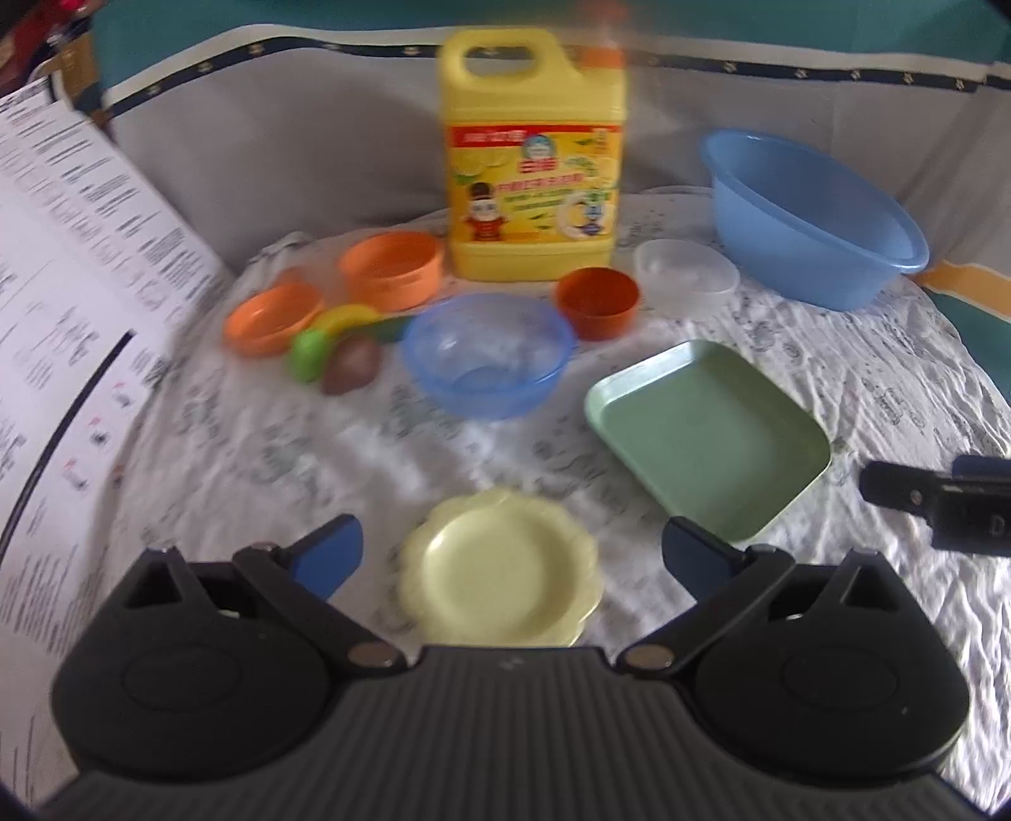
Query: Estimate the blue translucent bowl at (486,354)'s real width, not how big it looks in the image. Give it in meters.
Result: 0.099 metres
